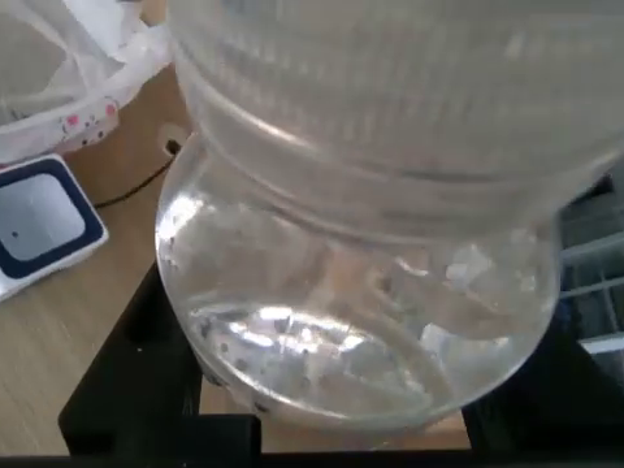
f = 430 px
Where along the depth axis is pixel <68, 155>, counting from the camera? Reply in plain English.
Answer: In camera coordinates, pixel <68, 155> has a depth of 446 millimeters.
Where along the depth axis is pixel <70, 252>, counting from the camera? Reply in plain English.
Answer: In camera coordinates, pixel <70, 252> has a depth of 343 millimeters.
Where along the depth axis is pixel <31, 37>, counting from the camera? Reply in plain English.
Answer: In camera coordinates, pixel <31, 37> has a depth of 436 millimeters.
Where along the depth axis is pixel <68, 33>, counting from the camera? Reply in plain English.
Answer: In camera coordinates, pixel <68, 33> has a depth of 427 millimeters.
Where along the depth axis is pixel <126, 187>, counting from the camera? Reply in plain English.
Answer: In camera coordinates, pixel <126, 187> has a depth of 492 millimeters.
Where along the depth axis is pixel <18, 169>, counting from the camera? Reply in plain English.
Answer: In camera coordinates, pixel <18, 169> has a depth of 333 millimeters.
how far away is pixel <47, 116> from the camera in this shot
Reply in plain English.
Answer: The distance between the camera and pixel <47, 116> comes out to 354 millimeters.
